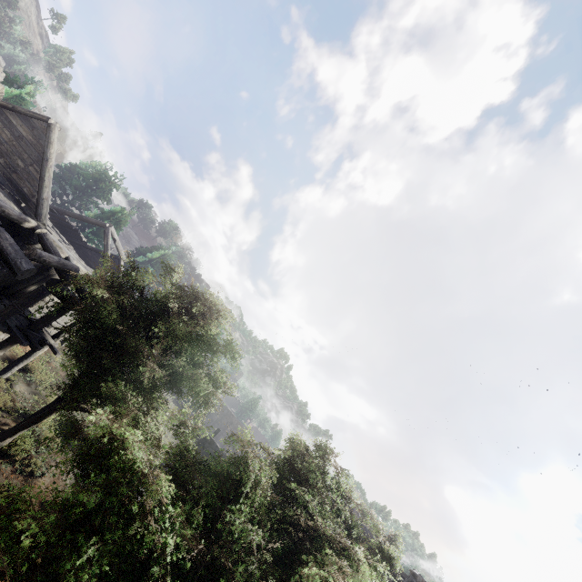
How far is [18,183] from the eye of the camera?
12297mm

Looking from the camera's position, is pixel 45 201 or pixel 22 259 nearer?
pixel 22 259

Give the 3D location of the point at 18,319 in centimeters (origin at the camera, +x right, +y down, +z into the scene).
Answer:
(-1160, 122, 1239)

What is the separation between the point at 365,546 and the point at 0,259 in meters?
15.2

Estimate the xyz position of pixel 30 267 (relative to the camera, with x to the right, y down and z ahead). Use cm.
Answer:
(-850, -76, 949)

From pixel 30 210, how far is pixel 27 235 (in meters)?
1.14

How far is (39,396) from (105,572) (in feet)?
49.7

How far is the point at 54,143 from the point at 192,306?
10.1m

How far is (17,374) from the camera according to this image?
1457cm

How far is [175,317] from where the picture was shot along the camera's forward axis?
10875mm

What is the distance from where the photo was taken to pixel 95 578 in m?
3.30

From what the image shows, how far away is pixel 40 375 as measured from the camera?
15539 millimetres

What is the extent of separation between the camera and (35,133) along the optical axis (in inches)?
518

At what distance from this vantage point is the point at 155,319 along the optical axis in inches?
483

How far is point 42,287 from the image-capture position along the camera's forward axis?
1130 cm

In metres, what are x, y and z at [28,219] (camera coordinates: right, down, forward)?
(-10.29, -2.80, 11.41)

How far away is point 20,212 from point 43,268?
2.88 m

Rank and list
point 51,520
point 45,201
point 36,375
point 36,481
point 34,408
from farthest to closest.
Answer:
point 36,375, point 34,408, point 45,201, point 36,481, point 51,520

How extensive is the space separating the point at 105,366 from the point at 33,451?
5.58 metres

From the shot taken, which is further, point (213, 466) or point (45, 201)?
point (45, 201)

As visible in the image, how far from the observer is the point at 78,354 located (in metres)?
10.0

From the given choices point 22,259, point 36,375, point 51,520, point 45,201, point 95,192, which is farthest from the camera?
point 95,192
